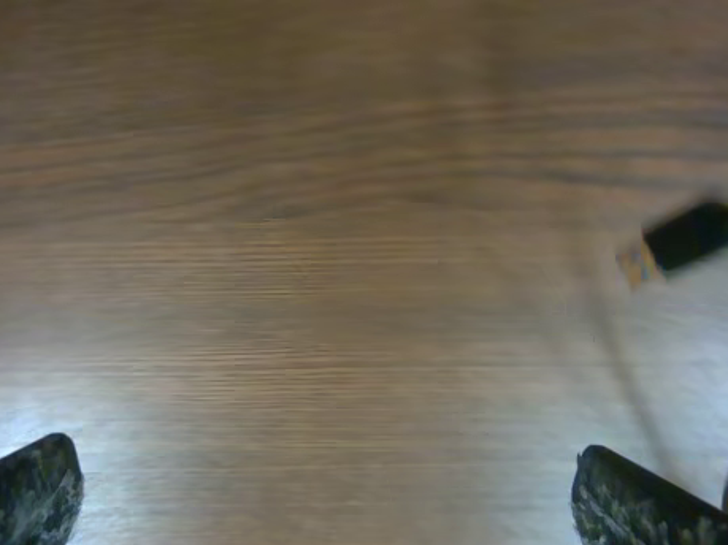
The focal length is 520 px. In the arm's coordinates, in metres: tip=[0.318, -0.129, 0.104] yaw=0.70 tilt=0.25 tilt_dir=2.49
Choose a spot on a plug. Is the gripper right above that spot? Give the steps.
Plug: at (693, 238)
Where the gripper would land: (351, 309)
Error right in the picture: about 0.129 m
Error up in the picture: about 0.031 m
Picture right, in the arm's axes = (cos(yaw), sin(yaw)) = (cos(0.70), sin(0.70)) = (0.765, 0.644)
Picture up, in the arm's axes = (-sin(yaw), cos(yaw)) = (-0.644, 0.765)
Move = error right * picture right + error up * picture up = 0.129 * (0.765, 0.644) + 0.031 * (-0.644, 0.765) = (0.079, 0.107) m
New position = tip + move = (0.318, -0.129) + (0.079, 0.107) = (0.397, -0.022) m
Distance to move = sqrt(0.079^2 + 0.107^2) = 0.133 m
Lined up (within 0.02 m)? 0.133 >= 0.02, so no
